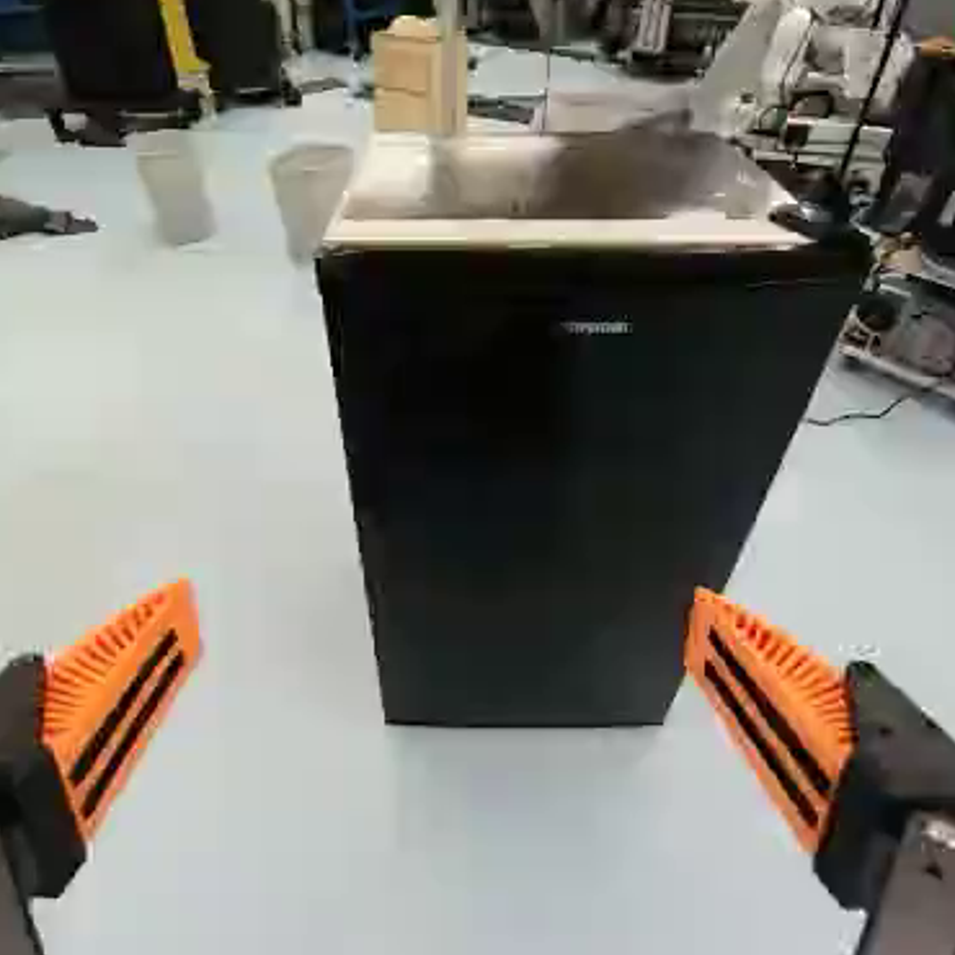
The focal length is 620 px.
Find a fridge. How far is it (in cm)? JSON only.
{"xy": [556, 491], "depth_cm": 66.5}
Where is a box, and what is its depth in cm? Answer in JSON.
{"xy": [416, 81], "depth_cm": 338.5}
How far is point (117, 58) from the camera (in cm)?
375.1
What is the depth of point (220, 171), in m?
3.399
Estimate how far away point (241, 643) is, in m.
1.117
